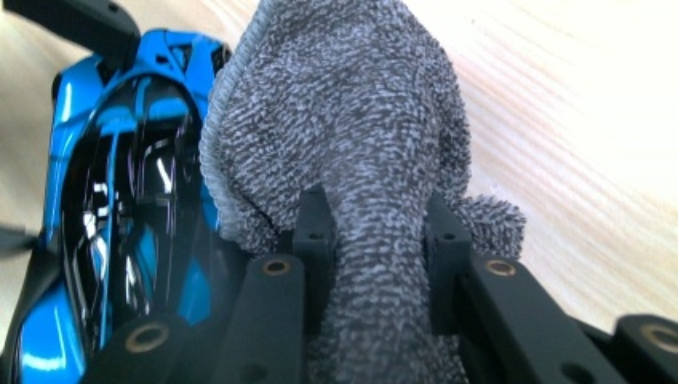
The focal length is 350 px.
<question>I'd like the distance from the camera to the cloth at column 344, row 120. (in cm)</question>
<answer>8</answer>
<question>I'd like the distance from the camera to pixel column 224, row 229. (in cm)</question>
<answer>9</answer>
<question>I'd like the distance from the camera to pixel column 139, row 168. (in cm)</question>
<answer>10</answer>
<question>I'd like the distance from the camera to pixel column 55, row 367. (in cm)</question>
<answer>9</answer>
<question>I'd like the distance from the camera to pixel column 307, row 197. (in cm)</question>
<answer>8</answer>
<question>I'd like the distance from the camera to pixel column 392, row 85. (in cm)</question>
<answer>8</answer>
